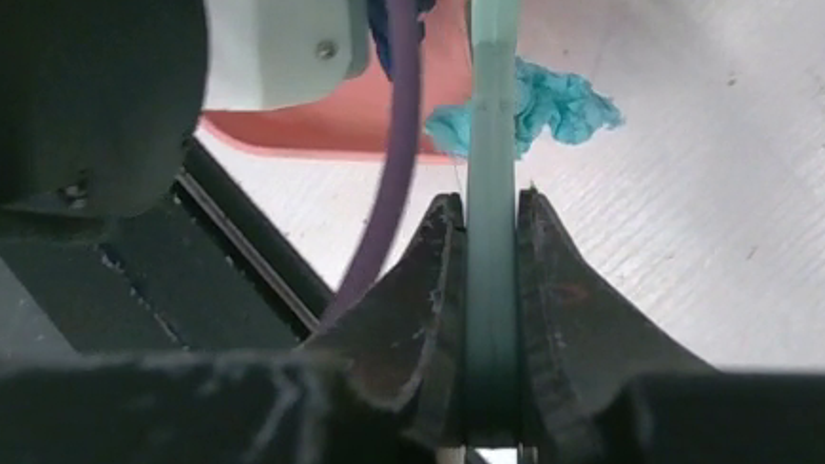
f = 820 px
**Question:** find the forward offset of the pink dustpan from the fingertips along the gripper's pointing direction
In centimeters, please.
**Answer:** Around 13.2 cm to go.

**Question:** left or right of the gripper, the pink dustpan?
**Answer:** Left.

